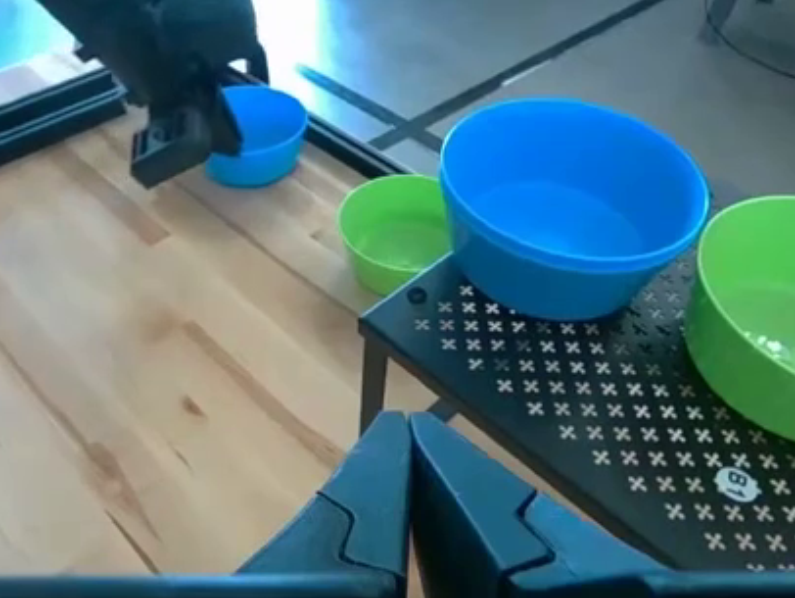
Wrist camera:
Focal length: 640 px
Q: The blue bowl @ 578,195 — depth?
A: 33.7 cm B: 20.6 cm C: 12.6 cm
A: A
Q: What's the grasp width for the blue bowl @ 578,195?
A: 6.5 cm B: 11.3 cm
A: B
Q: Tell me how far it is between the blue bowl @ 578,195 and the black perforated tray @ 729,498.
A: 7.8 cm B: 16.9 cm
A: B
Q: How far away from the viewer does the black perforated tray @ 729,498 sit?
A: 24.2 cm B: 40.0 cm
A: A
